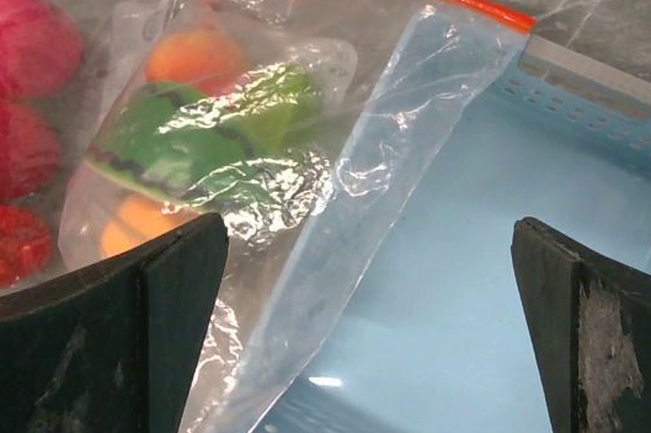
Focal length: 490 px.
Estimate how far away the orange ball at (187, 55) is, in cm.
30.0
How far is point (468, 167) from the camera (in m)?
0.340
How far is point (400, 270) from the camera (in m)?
0.336
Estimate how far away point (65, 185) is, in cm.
36.4
